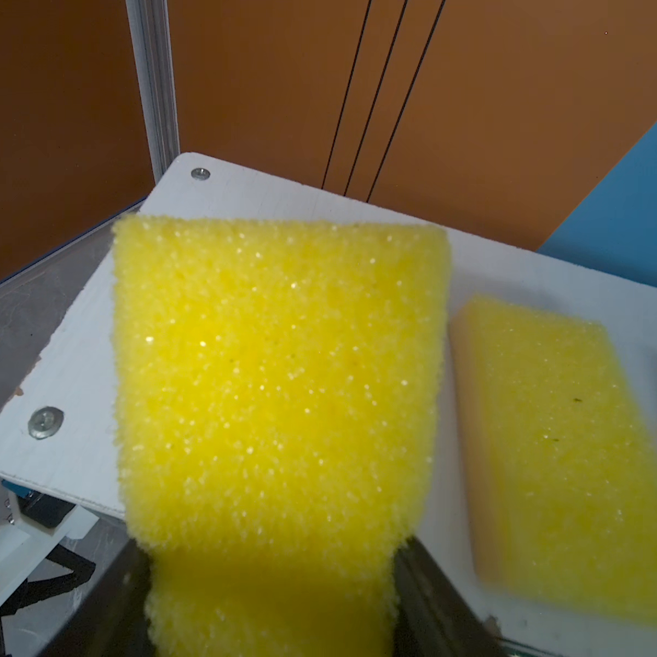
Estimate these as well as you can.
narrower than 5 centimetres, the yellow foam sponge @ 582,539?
Nope
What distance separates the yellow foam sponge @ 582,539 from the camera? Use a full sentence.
In camera coordinates, the yellow foam sponge @ 582,539 has a depth of 12.5 centimetres.
